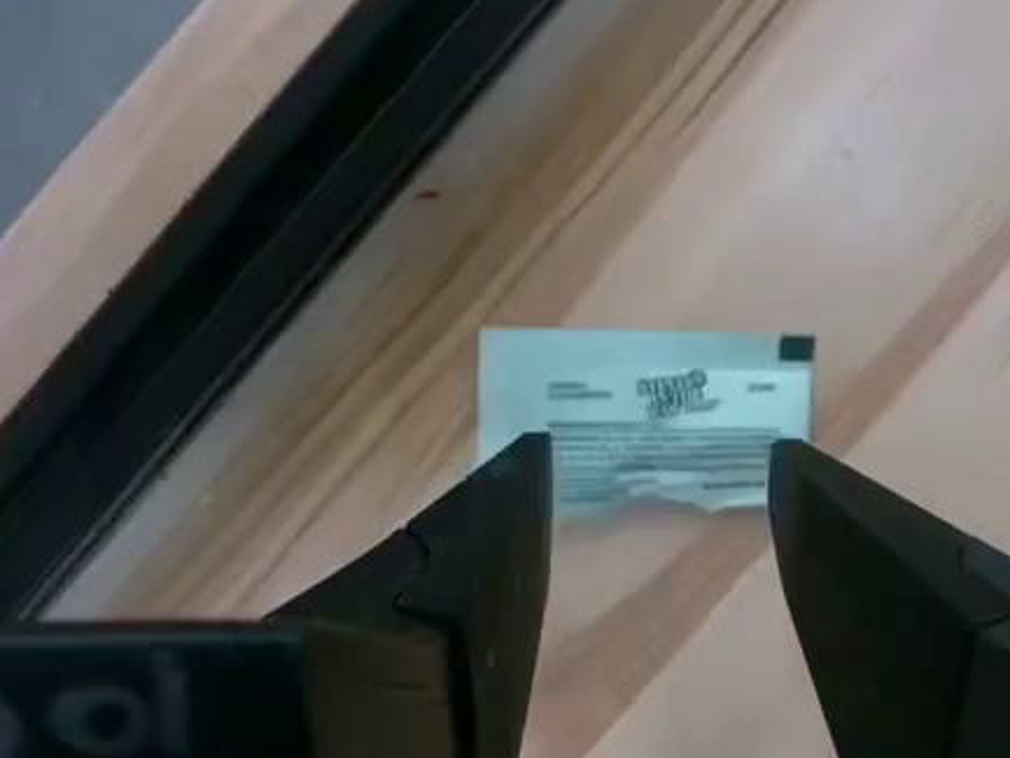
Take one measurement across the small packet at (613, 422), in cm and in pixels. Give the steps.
Physical size ≈ 6.5 cm
Endpoints: (479, 422), (810, 422)
Apparent size = 810 − 479 = 331 px
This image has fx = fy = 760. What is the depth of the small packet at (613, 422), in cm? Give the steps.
Distance = focal length × physical size / apparent size = 760 × 6.5 / 331 = 14.9 cm
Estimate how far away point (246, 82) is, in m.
0.131
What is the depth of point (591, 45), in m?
0.142
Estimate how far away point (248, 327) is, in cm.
13.8
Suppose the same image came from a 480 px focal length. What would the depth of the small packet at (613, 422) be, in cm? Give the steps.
Distance = focal length × physical size / apparent size = 480 × 6.5 / 331 = 9.4 cm
